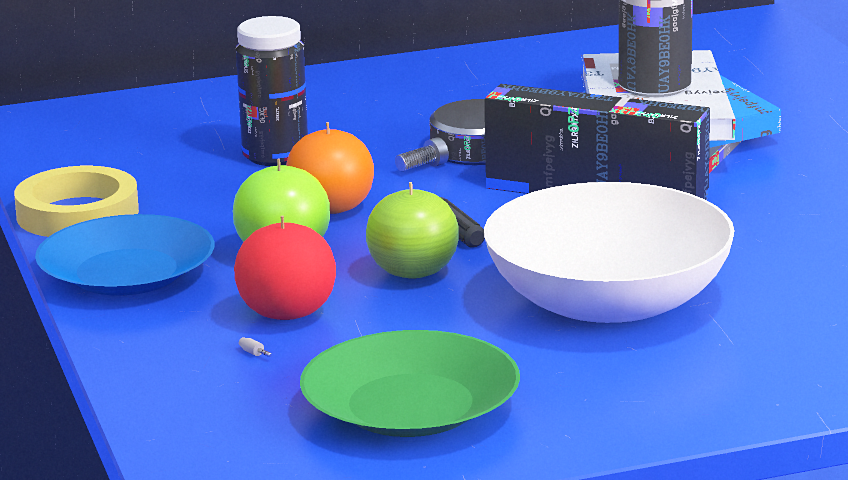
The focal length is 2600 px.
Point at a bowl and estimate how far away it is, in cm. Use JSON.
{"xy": [609, 248], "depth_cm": 213.2}
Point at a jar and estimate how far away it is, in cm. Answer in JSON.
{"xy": [271, 88], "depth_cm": 232.1}
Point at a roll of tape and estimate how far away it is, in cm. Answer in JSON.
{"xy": [73, 186], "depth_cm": 229.8}
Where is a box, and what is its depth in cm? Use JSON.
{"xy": [592, 141], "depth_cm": 223.7}
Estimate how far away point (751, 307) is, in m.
2.055
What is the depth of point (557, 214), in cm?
213.5
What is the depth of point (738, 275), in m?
2.112
